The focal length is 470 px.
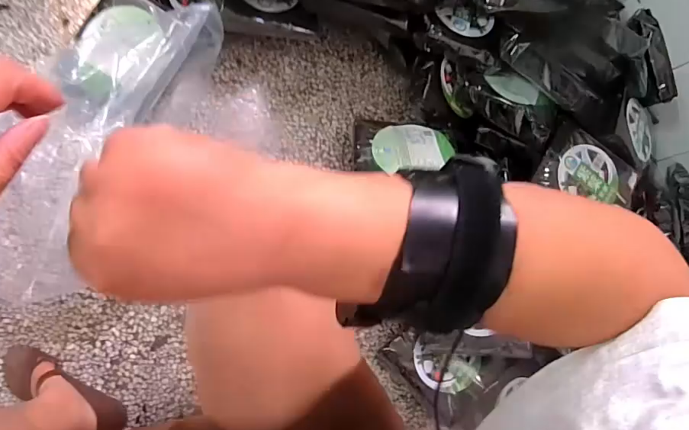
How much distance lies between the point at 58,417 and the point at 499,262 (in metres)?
0.55

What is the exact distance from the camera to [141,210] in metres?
0.17

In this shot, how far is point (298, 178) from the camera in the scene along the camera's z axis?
7.51 inches

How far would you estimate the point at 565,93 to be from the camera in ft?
2.50

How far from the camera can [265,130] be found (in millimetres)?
844

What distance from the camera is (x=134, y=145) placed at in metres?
0.18

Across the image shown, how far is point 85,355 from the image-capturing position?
2.148ft

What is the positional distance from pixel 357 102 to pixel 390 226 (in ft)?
2.56

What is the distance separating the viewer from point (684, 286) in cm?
19.9

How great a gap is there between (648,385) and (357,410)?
238 millimetres

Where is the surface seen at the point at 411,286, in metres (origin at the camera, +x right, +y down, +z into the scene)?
(0.029, 0.030, 0.200)

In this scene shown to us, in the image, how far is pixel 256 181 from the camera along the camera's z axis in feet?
0.61

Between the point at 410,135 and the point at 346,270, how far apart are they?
2.242 feet

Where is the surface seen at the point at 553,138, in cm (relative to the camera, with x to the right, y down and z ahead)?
(42.3, -15.6, 86.8)

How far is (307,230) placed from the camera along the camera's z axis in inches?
7.44

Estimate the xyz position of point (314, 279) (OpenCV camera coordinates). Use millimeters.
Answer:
(-13, 27, 195)
